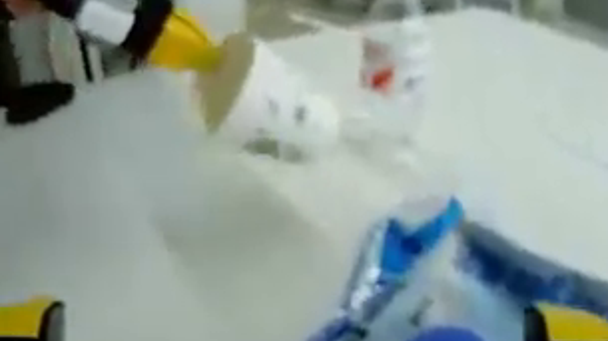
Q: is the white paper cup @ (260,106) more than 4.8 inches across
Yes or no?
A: No.
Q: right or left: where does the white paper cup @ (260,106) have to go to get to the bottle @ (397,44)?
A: Right.
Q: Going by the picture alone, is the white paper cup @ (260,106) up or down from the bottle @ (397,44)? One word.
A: Down.
